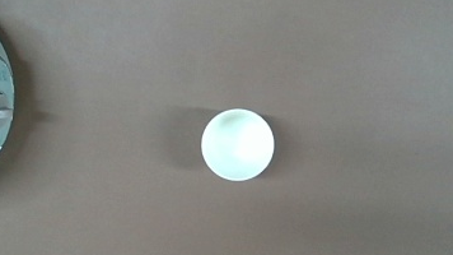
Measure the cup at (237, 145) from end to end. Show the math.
Real size ~ 7.8 cm
Endpoints: (212, 119), (262, 170)
Size in the image = sqrt((262 - 212)**2 + (170 - 119)**2) = 71 px
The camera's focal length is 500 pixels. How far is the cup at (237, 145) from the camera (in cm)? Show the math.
Distance from the camera = focal length * real size / size in the image = 500 * 7.8 / 71 = 54.9 cm
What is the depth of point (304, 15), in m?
0.589
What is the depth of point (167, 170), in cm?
62.1
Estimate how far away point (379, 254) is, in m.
0.620
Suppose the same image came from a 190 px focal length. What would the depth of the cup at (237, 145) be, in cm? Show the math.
Distance from the camera = focal length * real size / size in the image = 190 * 7.8 / 71 = 20.9 cm
